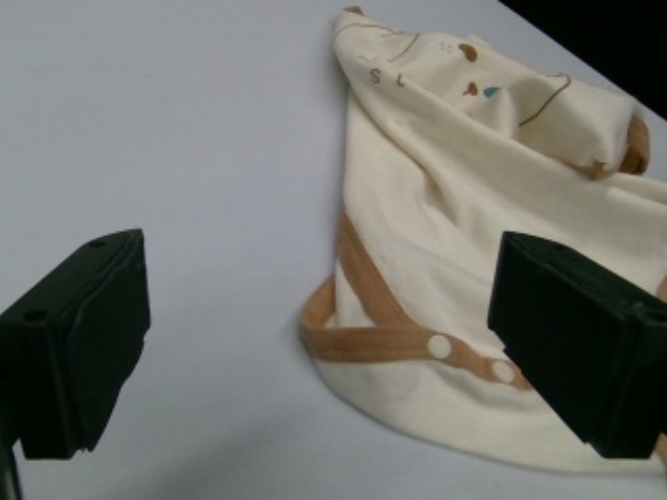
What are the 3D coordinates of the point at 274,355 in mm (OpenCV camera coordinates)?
(-22, 38, 162)

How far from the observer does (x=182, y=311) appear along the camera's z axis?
0.523 ft

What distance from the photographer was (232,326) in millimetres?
163

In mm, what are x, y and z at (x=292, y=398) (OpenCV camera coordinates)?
(-14, 51, 154)

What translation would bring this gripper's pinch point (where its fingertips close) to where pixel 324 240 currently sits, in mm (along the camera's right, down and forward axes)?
(-3, -12, 90)

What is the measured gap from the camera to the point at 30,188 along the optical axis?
0.17 meters

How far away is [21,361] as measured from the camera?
2.29 inches

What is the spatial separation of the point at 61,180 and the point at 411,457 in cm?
17.1

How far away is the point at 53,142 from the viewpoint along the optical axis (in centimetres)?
18.6

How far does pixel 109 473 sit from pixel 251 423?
0.143 ft

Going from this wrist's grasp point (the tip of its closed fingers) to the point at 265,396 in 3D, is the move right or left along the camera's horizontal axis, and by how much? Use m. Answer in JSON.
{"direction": "left", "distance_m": 0.021}

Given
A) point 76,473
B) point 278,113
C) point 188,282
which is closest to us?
point 76,473

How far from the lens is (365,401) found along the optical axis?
0.16m

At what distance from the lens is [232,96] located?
247 mm

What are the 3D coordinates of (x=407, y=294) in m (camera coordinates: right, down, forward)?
(0.030, 0.019, 0.192)

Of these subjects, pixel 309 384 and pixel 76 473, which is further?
pixel 309 384

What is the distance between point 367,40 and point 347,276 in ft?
0.57

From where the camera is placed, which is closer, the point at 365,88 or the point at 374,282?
the point at 374,282

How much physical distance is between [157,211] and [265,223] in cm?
4.6

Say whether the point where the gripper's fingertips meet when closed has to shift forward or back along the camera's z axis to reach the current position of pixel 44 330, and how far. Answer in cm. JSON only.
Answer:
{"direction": "back", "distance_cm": 5.6}

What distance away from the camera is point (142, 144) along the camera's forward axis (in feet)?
0.67

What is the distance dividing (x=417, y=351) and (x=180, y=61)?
205 millimetres

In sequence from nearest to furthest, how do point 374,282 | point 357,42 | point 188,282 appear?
point 188,282 → point 374,282 → point 357,42

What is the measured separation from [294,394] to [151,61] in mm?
200

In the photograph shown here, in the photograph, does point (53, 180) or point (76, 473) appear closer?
point (76, 473)

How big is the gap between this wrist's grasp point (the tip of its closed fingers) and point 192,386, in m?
0.07

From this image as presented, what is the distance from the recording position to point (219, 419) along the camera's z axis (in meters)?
0.14
